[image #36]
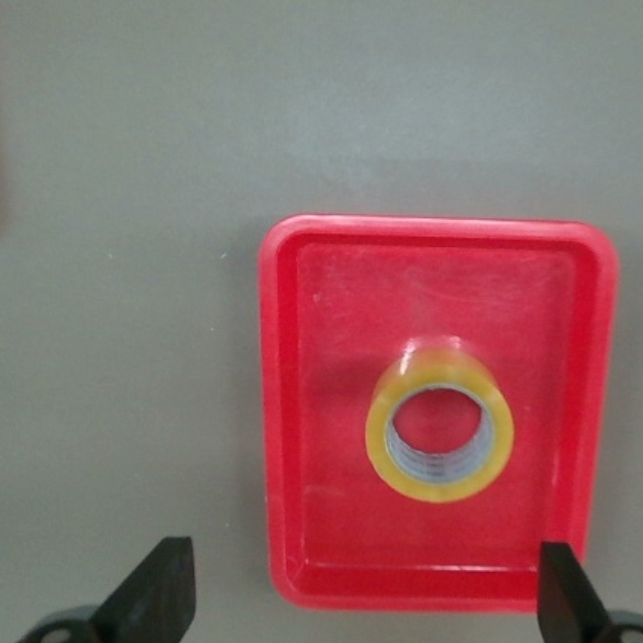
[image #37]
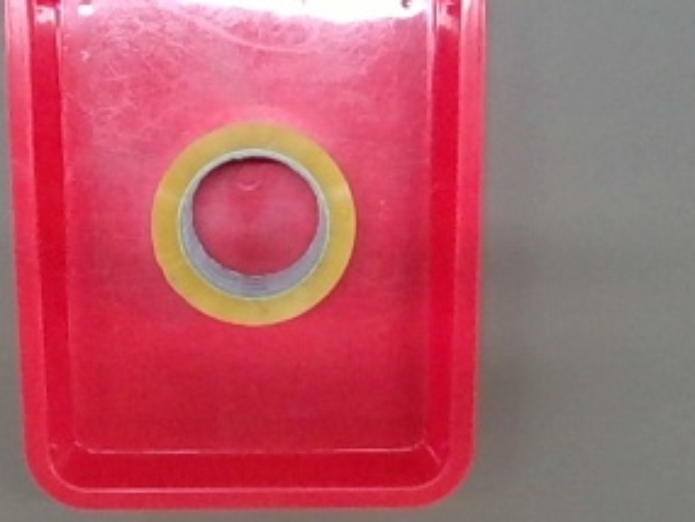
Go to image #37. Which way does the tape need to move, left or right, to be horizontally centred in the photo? right
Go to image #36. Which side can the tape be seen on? right
